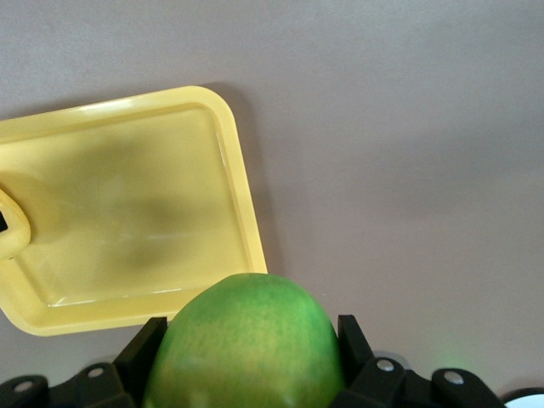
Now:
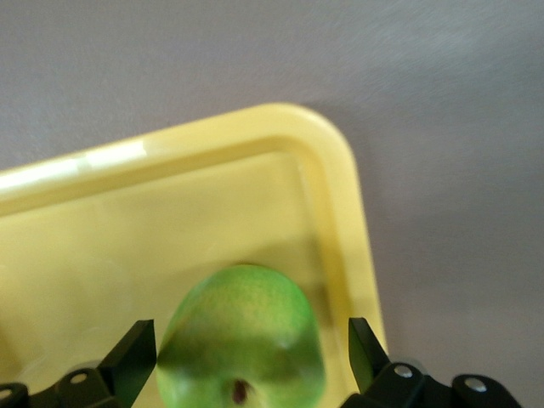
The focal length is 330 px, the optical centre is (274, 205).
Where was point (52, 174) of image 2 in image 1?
[79, 113]
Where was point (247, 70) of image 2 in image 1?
[183, 59]
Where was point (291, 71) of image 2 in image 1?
[207, 62]
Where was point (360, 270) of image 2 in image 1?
[238, 170]
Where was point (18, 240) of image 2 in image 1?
[56, 148]
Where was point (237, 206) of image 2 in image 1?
[178, 135]
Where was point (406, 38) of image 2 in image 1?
[268, 48]
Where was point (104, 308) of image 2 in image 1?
[106, 189]
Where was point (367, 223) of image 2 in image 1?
[250, 148]
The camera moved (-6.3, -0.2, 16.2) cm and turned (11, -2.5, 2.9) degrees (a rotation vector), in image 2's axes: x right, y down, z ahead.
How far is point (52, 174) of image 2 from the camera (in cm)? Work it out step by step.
Match in image 1: (79, 113)
Lens distortion: small
Without the rotation = (79, 113) rotated by (-11, 2.5, -2.9) degrees = (101, 189)
Shift in x = 101 - 52 = 49 px
Pixels from centre = 101 - 274 = -173 px
Depth = (focal length * move right - pixels from centre * move ahead) / shift = (330 * (-6.3) - (-173) * 16.2) / 49 = (-2079 - (-2802.6)) / 49 = 723.6 / 49 = 14.8 cm
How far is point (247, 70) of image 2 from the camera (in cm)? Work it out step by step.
Match in image 1: (183, 59)
Lens distortion: small
Without the rotation = (183, 59) rotated by (-11, 2.5, -2.9) degrees = (198, 135)
Shift in y = 135 - 70 = 65 px
Pixels from centre = 135 - 205 = -70 px
Depth = (focal length * move down - pixels from centre * move ahead) / shift = (330 * (-0.2) - (-70) * 16.2) / 65 = (-66 - (-1134)) / 65 = 1068 / 65 = 16.4 cm
